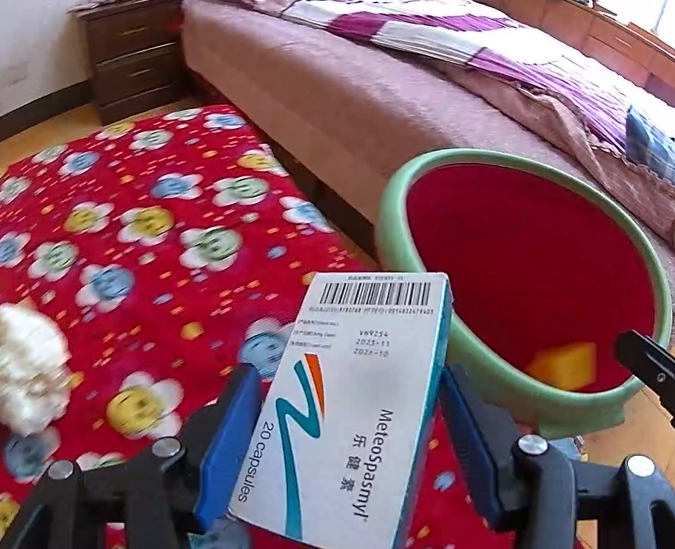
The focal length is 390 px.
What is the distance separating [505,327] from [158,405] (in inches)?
15.19

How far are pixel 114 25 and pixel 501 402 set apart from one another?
1.663 m

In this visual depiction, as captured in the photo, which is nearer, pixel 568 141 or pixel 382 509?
pixel 382 509

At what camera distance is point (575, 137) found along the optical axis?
1.900 feet

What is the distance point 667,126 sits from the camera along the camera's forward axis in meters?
0.949

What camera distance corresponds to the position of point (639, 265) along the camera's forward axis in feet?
0.847

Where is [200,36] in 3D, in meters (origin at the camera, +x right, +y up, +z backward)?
(-0.521, 0.879, -1.170)

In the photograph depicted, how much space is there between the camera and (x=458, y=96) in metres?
0.742

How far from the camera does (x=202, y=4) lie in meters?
1.177

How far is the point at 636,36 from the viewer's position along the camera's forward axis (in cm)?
165.0

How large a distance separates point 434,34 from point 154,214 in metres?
0.878

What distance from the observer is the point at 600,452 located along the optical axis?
69.7 cm

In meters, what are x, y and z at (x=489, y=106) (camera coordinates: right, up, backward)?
(0.325, 0.363, -0.730)

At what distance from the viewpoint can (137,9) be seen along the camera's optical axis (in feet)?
3.587

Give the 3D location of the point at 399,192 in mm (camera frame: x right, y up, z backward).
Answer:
(41, 54, -249)

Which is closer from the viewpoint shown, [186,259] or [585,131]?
[186,259]

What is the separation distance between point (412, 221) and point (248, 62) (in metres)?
0.977

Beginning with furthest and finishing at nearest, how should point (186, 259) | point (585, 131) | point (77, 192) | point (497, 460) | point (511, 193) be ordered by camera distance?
1. point (585, 131)
2. point (511, 193)
3. point (77, 192)
4. point (186, 259)
5. point (497, 460)

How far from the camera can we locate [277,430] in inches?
4.09

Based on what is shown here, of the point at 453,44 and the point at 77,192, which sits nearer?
the point at 77,192

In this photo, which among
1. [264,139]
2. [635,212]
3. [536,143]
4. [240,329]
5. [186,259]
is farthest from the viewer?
[264,139]

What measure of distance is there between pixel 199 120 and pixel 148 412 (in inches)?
11.22

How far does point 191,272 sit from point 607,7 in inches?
139.98
